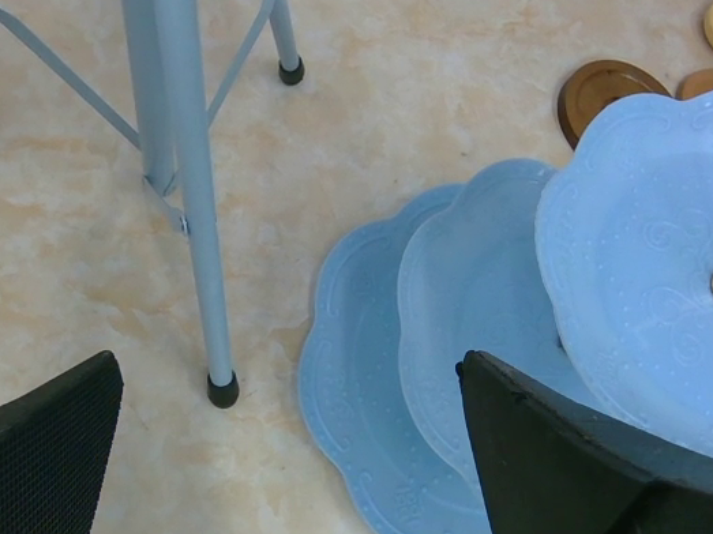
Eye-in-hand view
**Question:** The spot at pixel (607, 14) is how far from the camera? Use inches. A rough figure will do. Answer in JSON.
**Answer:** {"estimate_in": 22}

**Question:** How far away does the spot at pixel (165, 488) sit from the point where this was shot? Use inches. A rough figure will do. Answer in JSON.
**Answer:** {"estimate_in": 13}

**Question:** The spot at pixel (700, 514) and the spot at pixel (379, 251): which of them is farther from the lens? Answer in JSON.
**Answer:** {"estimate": "spot at pixel (379, 251)"}

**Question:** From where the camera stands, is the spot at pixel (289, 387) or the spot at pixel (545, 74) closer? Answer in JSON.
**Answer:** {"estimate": "spot at pixel (289, 387)"}

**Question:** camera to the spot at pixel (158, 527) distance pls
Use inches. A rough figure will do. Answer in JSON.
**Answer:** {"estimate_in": 13}

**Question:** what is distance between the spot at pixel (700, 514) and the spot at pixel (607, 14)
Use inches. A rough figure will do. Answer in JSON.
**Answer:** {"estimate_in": 23}

